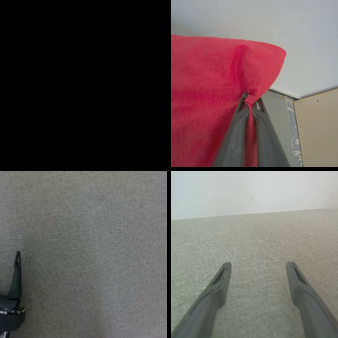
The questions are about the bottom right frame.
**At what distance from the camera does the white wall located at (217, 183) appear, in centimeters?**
Roughly 41.2 cm from the viewpoint.

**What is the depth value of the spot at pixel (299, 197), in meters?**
0.542 m from the camera.

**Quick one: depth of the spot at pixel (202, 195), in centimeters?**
41.3 cm or so.

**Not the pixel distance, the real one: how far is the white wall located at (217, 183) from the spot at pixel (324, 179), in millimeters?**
Just about 415 mm.

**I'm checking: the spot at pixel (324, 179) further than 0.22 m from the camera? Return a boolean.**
True

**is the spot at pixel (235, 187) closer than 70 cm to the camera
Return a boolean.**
True

